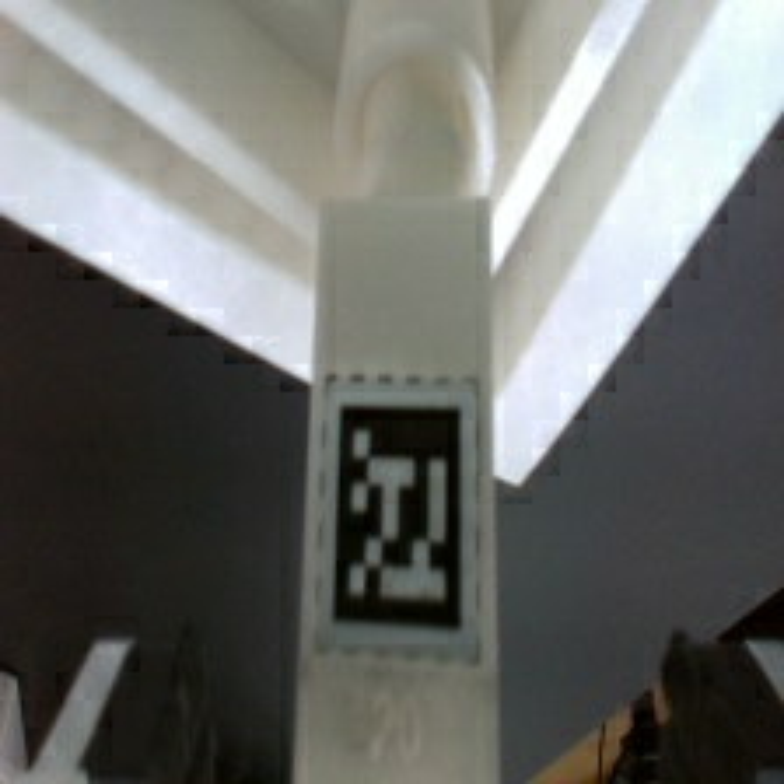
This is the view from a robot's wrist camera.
Query: What width must the gripper clear to close on the black-and-white square tag sticker?
Result: Side to side, the width of the black-and-white square tag sticker is about 0.024 meters.
Query: Say the depth of the black-and-white square tag sticker.
Result: From the lens, the black-and-white square tag sticker is about 0.087 meters away.
